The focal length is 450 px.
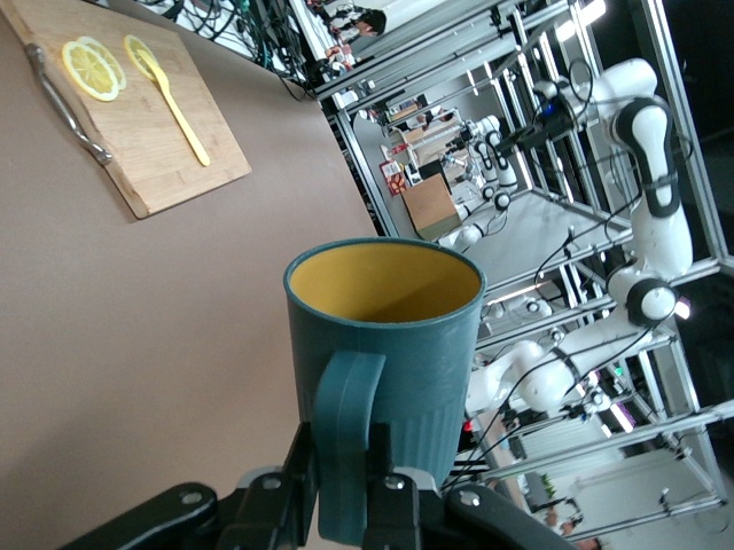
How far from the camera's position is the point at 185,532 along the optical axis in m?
0.10

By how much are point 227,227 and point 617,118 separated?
0.82 m

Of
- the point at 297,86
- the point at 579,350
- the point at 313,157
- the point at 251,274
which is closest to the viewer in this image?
the point at 251,274

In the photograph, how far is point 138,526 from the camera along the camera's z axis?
0.10 metres

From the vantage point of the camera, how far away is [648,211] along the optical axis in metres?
0.98

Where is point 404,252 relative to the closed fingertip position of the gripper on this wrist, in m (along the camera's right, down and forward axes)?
(0.027, -0.075, 0.050)

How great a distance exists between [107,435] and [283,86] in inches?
45.32

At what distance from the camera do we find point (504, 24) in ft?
4.94

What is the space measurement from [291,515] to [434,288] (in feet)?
0.41

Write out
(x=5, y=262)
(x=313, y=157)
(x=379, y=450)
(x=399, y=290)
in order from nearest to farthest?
(x=379, y=450)
(x=399, y=290)
(x=5, y=262)
(x=313, y=157)

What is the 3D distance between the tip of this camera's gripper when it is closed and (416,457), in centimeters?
2.8

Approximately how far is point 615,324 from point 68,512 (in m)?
1.11

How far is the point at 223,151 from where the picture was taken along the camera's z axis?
0.69 metres

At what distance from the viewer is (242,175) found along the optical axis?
0.72 metres

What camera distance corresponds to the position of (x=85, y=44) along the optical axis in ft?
1.52

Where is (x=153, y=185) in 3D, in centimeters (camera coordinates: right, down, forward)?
(-24.0, -10.5, 48.9)

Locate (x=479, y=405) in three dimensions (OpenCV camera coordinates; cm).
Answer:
(28.6, 32.8, 116.1)

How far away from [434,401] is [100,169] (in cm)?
44.1

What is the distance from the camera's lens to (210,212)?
62.1 centimetres

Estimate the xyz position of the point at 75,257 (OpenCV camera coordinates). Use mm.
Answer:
(-254, -20, 378)

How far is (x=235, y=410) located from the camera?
507 millimetres

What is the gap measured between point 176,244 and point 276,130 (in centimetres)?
62.4

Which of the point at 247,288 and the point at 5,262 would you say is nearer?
the point at 5,262

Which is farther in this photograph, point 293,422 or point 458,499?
point 293,422

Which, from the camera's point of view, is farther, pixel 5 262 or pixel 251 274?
pixel 251 274

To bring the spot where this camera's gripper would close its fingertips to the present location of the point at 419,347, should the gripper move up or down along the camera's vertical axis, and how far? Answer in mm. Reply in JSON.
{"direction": "up", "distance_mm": 40}

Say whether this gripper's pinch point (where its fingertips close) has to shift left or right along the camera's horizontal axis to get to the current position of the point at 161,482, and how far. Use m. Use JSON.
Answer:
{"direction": "left", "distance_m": 0.167}
